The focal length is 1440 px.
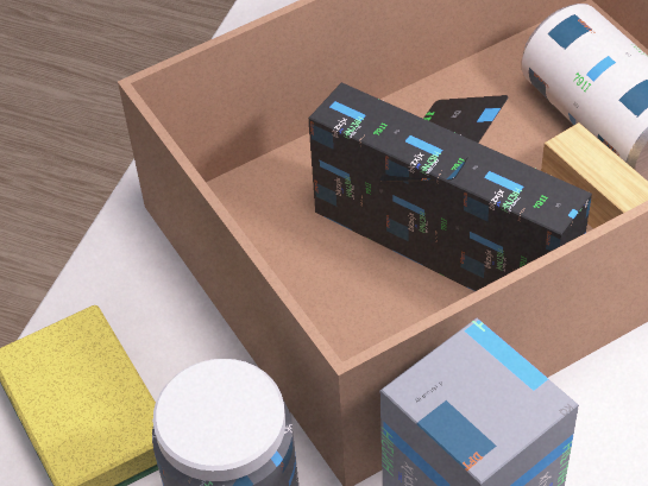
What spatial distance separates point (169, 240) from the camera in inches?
37.73

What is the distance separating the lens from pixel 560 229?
0.829 meters

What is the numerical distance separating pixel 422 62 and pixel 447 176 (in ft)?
0.632

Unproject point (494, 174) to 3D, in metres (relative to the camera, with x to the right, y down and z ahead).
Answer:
(0.101, -0.041, 0.858)

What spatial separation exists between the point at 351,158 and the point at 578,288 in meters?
0.168

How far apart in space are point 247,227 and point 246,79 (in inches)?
3.90

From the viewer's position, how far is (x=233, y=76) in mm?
932

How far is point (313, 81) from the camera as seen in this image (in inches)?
38.51

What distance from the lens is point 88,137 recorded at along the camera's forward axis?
2163mm

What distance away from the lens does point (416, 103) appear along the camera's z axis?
1026 mm

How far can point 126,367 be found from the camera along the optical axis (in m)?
0.863

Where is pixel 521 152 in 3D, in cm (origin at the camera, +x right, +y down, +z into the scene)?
(13.5, -6.2, 99.2)

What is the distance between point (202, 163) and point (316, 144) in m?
0.101

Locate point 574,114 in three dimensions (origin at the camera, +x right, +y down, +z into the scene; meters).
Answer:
(0.167, -0.086, 0.967)

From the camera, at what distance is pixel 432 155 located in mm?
869

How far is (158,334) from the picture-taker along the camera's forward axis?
91.2 centimetres
